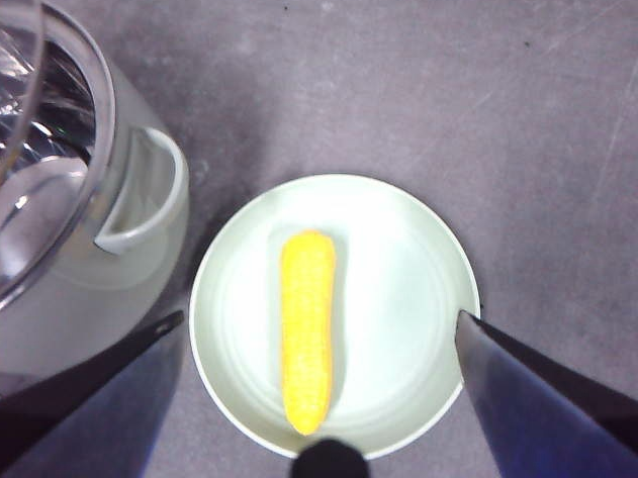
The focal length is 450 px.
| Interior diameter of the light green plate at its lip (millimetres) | 192 millimetres |
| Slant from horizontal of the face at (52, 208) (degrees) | 1 deg |
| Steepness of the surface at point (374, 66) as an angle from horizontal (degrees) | 0 deg |
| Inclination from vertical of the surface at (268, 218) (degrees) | 51 deg |
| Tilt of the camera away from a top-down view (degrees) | 20 deg |
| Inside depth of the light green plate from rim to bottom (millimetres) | 22 millimetres |
